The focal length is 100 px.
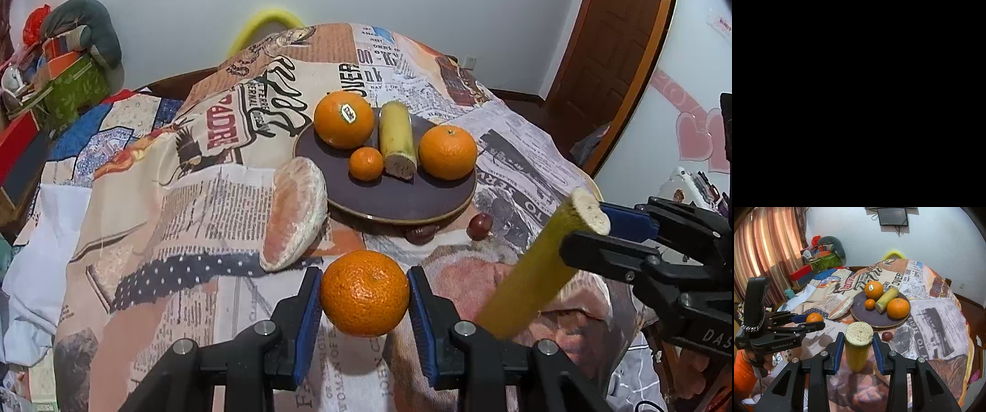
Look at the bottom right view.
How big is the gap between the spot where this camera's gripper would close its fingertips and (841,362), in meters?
0.10

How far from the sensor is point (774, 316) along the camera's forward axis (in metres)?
0.15

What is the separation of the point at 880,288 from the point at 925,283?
11.51 inches

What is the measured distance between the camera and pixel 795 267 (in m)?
1.39

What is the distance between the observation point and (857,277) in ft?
1.54

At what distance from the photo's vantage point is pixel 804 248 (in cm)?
145.7

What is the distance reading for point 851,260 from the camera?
1.59m

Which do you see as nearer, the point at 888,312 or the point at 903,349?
the point at 903,349

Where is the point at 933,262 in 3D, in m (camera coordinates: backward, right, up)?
(-0.943, 1.118, 0.710)

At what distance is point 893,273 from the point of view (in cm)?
49.7

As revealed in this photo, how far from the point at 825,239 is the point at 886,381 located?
190.0cm

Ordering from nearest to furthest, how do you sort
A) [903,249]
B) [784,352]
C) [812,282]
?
1. [784,352]
2. [812,282]
3. [903,249]

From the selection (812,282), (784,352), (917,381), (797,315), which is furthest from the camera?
(812,282)

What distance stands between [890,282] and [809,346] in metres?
0.43

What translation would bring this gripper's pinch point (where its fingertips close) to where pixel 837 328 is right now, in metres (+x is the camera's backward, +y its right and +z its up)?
(-0.135, -0.054, -0.010)

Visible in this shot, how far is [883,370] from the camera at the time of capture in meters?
0.06

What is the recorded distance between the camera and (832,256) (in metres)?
1.47

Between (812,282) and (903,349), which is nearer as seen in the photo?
(903,349)

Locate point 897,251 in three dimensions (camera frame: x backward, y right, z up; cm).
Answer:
(-113.7, 59.9, 88.5)

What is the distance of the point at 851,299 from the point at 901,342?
189 millimetres

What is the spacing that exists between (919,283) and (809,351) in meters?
0.53

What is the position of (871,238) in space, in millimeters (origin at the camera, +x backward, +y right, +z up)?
(-1165, 217, 1112)

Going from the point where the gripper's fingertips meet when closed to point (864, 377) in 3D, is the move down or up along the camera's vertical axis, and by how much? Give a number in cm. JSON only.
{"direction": "down", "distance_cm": 8.9}

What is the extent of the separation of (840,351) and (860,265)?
1730mm

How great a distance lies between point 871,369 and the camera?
16.8cm

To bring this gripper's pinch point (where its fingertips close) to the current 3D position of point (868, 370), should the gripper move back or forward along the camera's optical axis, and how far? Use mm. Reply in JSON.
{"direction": "forward", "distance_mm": 38}

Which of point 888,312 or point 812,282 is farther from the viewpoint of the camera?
point 812,282
